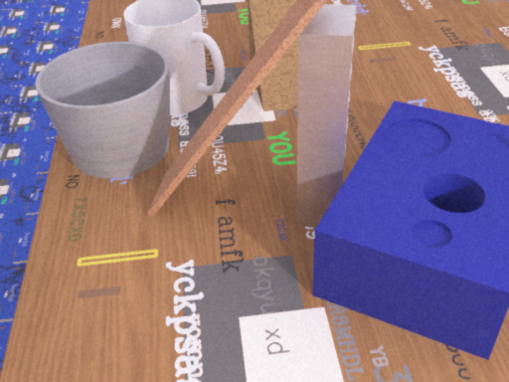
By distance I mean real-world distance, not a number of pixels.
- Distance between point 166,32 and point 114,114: 0.122 m
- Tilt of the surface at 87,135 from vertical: 8 deg
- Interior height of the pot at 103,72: 0.081 m
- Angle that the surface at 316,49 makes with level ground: 90 deg
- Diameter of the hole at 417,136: 0.053 m
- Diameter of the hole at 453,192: 0.044 m
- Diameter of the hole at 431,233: 0.027 m
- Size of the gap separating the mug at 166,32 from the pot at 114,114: 0.005 m
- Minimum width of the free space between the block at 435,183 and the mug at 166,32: 0.182 m
